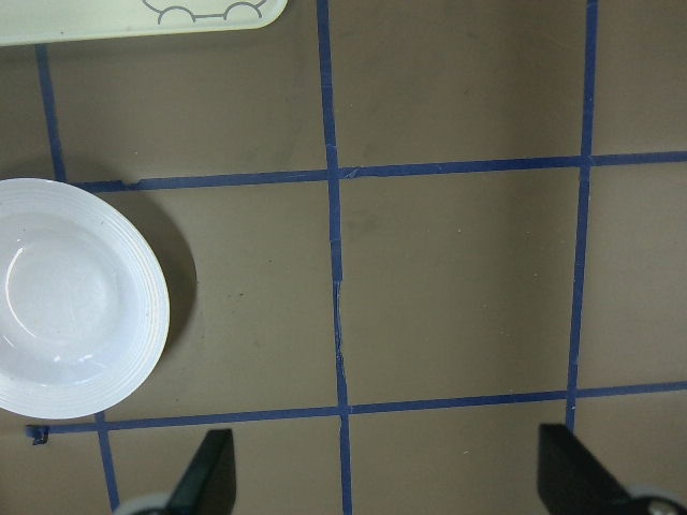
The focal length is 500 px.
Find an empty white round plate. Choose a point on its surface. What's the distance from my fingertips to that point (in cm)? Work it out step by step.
Where the fingertips would meet: pixel (383, 440), depth ~ 16.0 cm
Empty white round plate: pixel (70, 311), depth ~ 47.0 cm
Ahead = object depth - fingertip depth = 47.0 - 16.0 = 31.0 cm
Right of the fingertips ~ -27.6 cm
Down from the fingertips ~ -0.5 cm
Distance = sqrt(ahead**2 + right**2 + down**2) = sqrt(31.0**2 + (-27.6)**2 + (-0.5)**2) = 41.5 cm
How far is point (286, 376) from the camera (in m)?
0.501
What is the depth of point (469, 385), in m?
0.513
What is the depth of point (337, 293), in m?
0.485
